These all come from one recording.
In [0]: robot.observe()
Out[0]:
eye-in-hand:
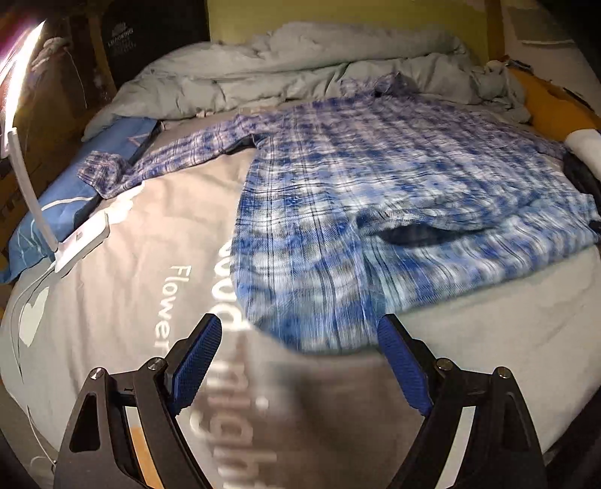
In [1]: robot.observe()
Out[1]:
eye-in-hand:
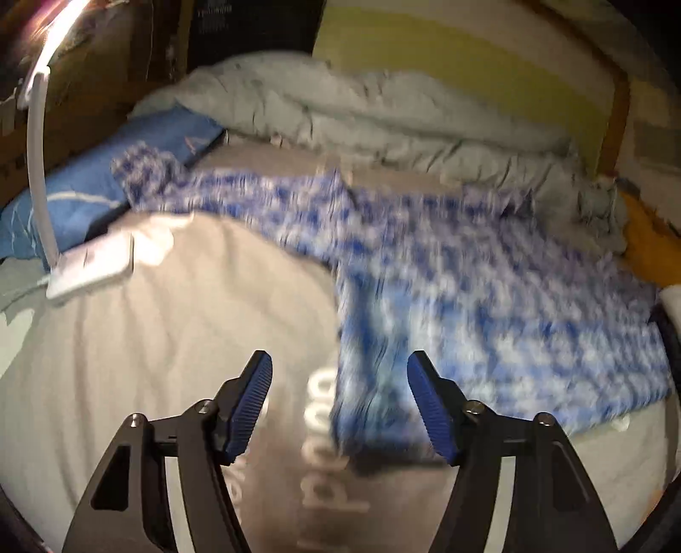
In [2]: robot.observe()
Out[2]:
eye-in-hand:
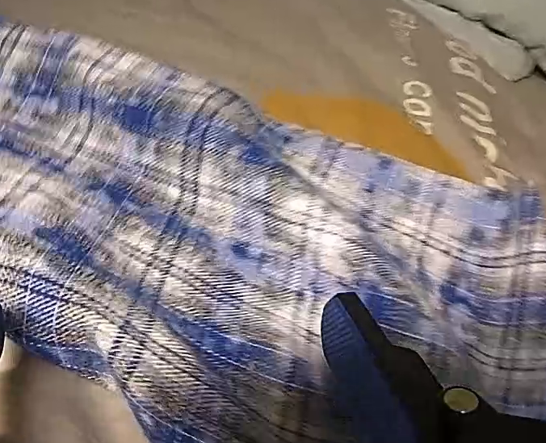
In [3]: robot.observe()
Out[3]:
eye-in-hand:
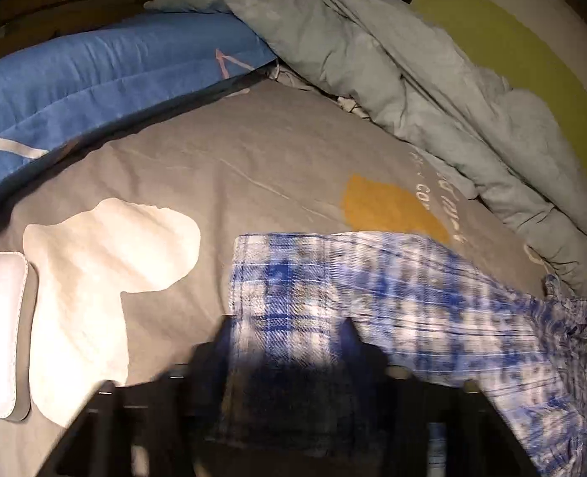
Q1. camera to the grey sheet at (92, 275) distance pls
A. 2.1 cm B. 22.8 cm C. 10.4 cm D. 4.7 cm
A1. C

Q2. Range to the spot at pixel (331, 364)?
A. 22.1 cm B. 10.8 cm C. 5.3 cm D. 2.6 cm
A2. B

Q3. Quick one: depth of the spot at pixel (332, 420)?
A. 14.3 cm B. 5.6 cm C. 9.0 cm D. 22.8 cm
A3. C

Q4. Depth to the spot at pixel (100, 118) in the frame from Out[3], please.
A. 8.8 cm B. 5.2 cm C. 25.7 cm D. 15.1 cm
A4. D

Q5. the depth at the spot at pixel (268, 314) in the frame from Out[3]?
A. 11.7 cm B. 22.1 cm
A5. A

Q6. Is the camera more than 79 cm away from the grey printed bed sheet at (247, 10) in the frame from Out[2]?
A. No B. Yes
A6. A

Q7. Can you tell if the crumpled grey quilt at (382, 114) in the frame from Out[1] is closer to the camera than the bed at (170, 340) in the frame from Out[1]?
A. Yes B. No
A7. B

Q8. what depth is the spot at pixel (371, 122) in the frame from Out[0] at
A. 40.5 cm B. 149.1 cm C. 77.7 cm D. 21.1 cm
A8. A

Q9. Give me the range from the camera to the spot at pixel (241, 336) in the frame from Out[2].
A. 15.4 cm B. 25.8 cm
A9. A

